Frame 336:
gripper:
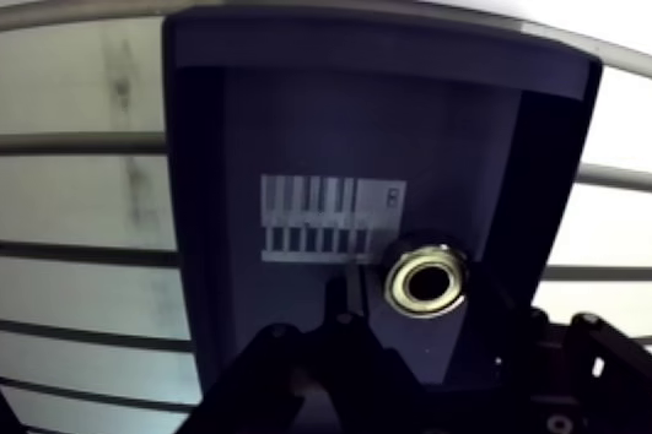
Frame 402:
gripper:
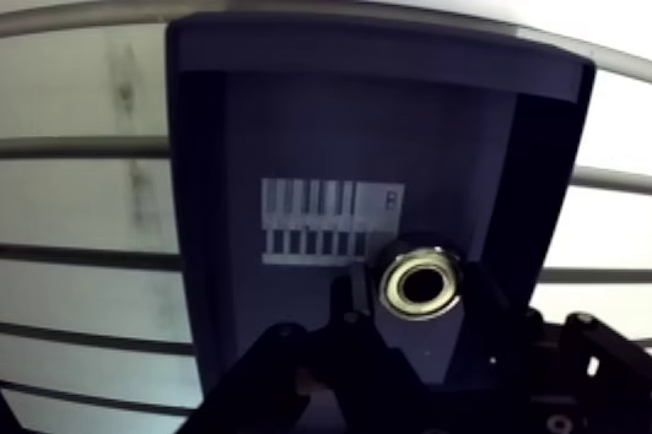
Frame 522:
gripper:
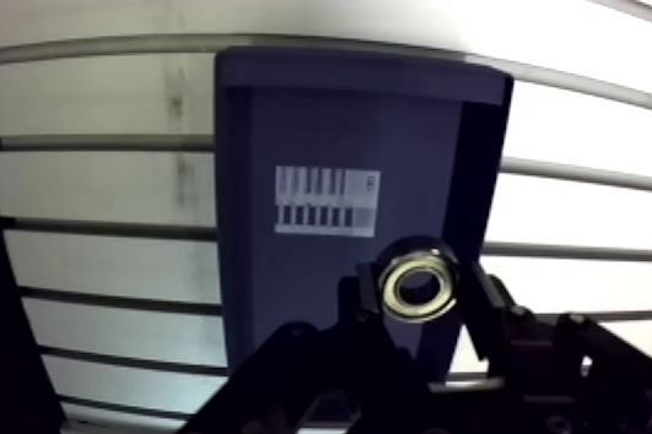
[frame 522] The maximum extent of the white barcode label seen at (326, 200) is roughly 2.0 inches.
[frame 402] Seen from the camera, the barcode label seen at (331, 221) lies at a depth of 6.8 inches.
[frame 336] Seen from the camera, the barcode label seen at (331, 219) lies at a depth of 6.7 inches.
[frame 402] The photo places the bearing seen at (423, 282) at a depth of 7.1 inches.
